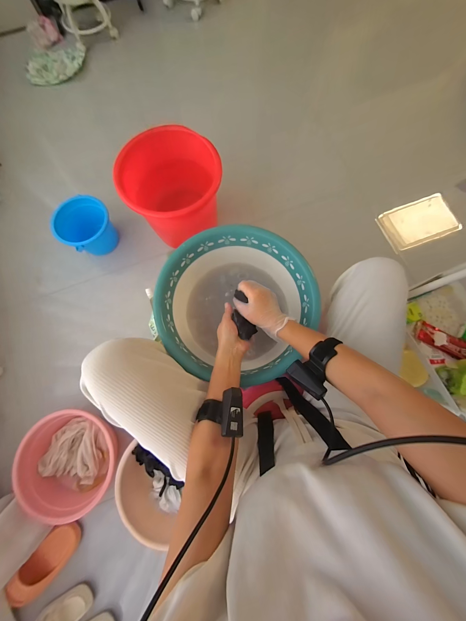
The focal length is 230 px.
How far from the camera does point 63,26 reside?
1266mm

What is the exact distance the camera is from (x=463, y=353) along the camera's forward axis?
57.9 cm

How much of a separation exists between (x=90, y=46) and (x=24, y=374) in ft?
5.842

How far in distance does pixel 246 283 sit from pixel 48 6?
2.167 metres

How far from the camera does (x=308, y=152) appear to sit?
4.981 ft

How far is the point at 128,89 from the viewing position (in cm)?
146.8

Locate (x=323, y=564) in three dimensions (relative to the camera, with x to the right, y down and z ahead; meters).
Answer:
(0.076, 0.213, 0.191)

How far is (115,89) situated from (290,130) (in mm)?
1147

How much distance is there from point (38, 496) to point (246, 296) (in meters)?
0.891

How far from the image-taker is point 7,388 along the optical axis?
0.862 metres

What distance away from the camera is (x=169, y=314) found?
1.790 feet

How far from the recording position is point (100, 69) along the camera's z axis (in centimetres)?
134.3

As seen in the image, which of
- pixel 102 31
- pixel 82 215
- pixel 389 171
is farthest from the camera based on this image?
pixel 102 31

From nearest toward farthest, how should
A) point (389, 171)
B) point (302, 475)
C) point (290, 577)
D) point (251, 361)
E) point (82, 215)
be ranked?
point (290, 577) < point (302, 475) < point (251, 361) < point (82, 215) < point (389, 171)

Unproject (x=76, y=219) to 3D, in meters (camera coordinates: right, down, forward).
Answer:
(-0.595, -0.348, 0.869)

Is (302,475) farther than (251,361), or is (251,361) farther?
(251,361)

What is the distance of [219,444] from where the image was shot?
0.359 meters

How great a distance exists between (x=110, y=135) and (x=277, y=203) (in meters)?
1.245

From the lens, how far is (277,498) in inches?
9.93

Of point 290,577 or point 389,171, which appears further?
point 389,171

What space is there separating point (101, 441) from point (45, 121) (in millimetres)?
1743

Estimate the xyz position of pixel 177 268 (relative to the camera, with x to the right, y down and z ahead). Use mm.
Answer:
(-137, -104, 560)

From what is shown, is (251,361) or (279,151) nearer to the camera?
(251,361)
